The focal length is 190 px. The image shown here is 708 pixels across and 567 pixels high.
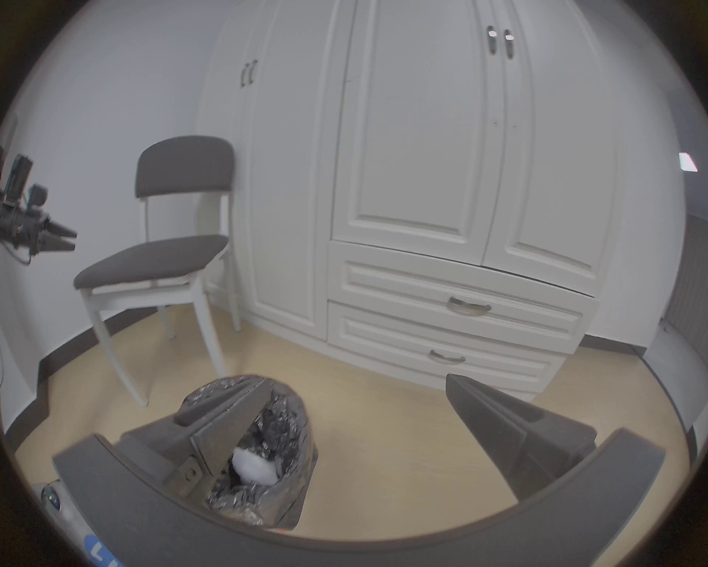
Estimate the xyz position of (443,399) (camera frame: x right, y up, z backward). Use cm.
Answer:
(30.2, -38.7, -54.6)

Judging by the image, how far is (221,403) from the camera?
5.5 cm

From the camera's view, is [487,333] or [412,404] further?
[412,404]

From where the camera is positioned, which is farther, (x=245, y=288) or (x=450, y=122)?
(x=245, y=288)

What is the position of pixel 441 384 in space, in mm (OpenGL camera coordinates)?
(297, -340, -570)

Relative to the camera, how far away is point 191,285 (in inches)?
12.86

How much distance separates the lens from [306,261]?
58.8 centimetres

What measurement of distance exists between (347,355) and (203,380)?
52.4 centimetres

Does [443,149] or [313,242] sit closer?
[443,149]

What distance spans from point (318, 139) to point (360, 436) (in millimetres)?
809

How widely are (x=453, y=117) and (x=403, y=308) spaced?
19.28 inches

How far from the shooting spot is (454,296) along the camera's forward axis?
0.45 m

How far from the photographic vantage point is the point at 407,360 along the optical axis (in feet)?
1.89

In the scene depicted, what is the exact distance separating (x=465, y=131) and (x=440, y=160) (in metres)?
0.09

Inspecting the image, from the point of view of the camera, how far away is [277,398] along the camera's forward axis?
11.35 inches

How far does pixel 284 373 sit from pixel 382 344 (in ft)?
1.16

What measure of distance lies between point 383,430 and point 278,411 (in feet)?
1.09

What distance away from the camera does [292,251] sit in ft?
1.95

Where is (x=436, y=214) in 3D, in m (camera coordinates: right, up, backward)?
(0.193, 0.162, -0.411)

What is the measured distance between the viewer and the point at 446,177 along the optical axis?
14.69 inches

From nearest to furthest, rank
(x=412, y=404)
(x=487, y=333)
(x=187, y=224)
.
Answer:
(x=487, y=333)
(x=412, y=404)
(x=187, y=224)

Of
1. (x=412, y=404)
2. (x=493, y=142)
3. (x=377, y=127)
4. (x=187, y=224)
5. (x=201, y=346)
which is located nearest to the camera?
(x=493, y=142)

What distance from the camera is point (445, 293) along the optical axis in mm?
451
